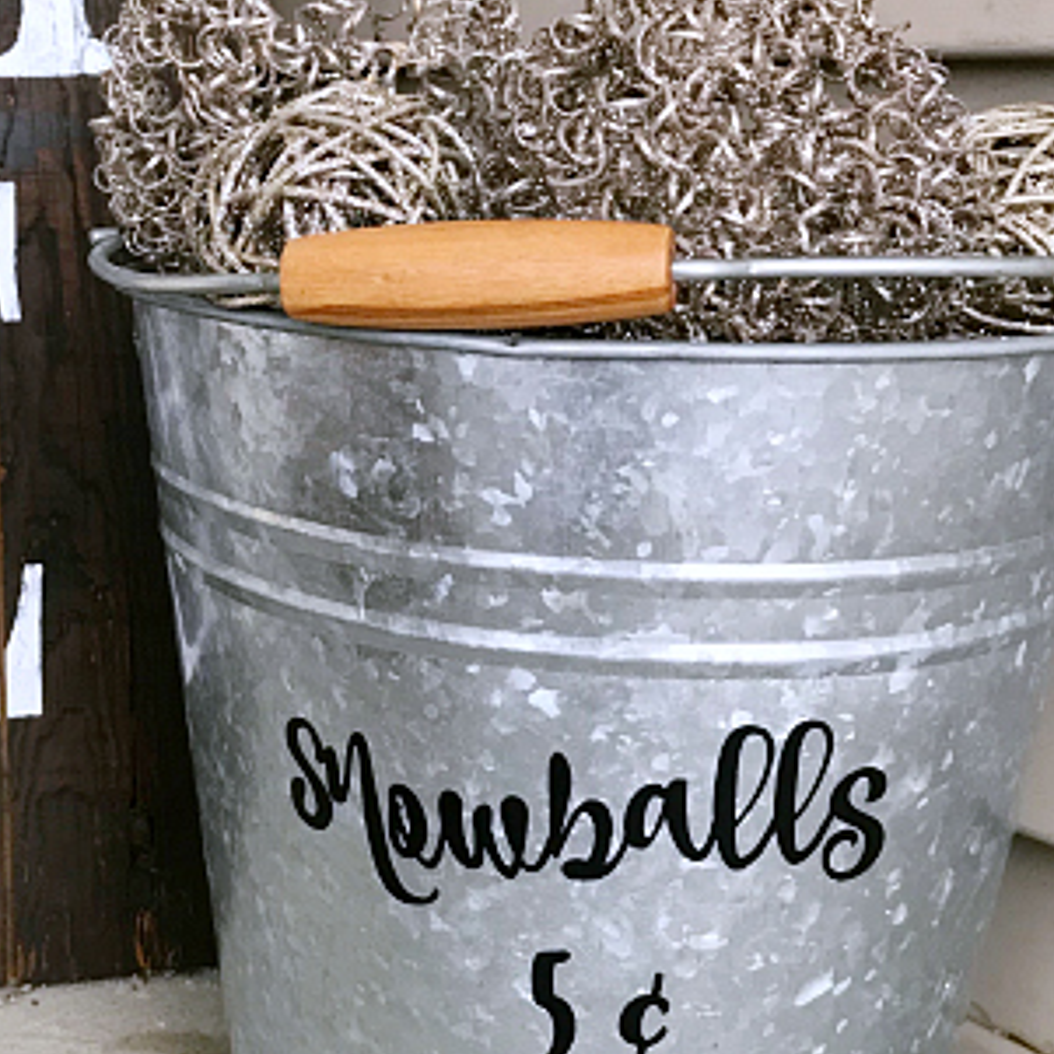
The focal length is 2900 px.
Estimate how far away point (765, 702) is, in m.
0.725
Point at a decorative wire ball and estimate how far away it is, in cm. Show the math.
Location: (747, 141)
Edge pixels: (530, 47), (992, 246)
Apparent span = √((992 − 530)² + (246 − 47)²) = 503 px
True span ≈ 12.8 cm
Depth = focal length × true span ÷ apparent span = 2900 × 12.8 ÷ 503 = 73.8 cm
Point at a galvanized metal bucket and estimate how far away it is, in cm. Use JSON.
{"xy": [611, 803], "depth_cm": 73.2}
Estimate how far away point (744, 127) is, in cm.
73.1
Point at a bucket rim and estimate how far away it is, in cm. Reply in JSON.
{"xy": [670, 351], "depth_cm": 69.2}
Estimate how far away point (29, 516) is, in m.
0.990
